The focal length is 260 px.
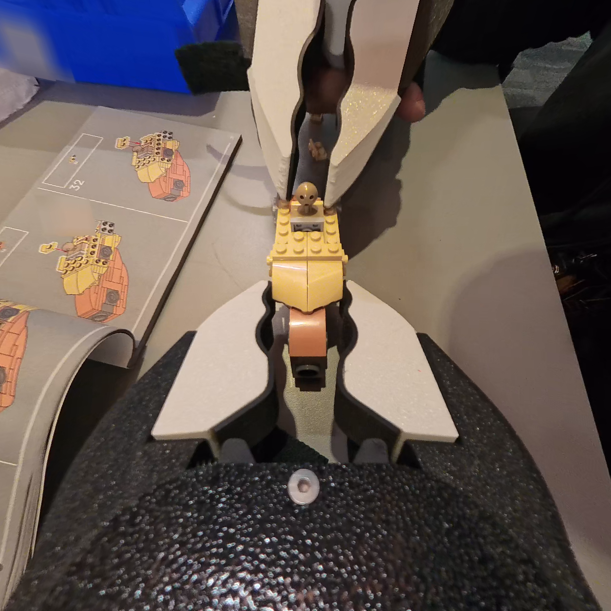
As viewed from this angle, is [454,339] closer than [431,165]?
Yes

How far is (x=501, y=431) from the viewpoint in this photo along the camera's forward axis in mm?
62

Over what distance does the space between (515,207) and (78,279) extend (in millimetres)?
310

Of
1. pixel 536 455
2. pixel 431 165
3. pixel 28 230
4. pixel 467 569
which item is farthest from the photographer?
pixel 431 165

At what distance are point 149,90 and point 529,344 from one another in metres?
0.363

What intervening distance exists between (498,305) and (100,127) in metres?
0.330

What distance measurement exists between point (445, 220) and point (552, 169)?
100 millimetres

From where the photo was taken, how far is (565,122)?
19.6 cm

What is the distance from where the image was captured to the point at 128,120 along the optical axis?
221 millimetres

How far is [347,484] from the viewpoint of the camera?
49 mm

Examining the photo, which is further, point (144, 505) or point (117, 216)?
point (117, 216)

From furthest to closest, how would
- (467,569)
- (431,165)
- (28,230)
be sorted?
(431,165) → (28,230) → (467,569)

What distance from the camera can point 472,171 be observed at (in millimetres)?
215

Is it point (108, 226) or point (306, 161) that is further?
point (306, 161)

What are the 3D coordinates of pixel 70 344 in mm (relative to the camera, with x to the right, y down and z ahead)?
(-105, 17, 119)

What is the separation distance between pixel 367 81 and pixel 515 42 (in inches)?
10.27

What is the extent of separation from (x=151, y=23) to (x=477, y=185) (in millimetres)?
271

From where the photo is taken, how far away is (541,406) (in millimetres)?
148

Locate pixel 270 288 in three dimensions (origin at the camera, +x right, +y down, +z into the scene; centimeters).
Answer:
(-1.6, -0.8, 12.2)

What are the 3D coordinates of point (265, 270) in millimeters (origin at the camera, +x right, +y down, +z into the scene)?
(-26, -23, 177)

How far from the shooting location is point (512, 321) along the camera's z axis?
0.547ft

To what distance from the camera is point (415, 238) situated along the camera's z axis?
18.9cm

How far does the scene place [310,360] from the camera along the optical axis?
11.9 centimetres
